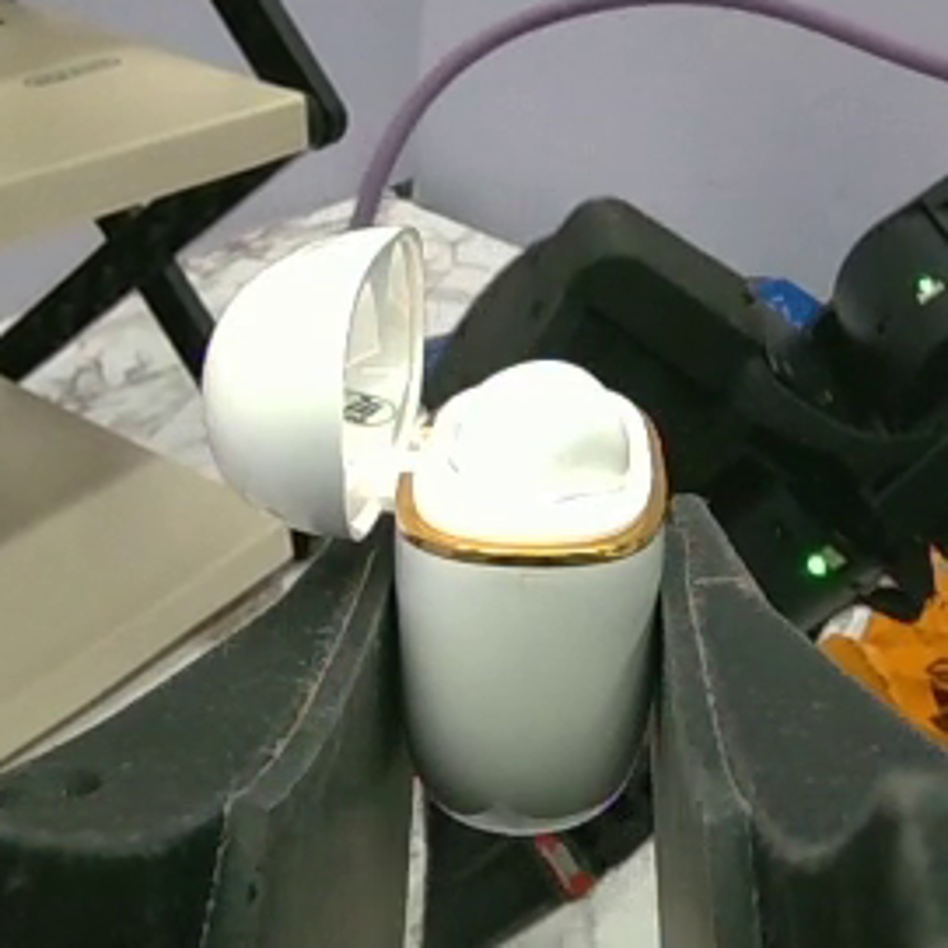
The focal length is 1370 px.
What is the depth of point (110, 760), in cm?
7.9
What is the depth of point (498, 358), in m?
0.331
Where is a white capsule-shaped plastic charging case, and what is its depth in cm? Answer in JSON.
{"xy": [526, 498], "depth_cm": 10.8}
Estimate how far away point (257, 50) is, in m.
0.557
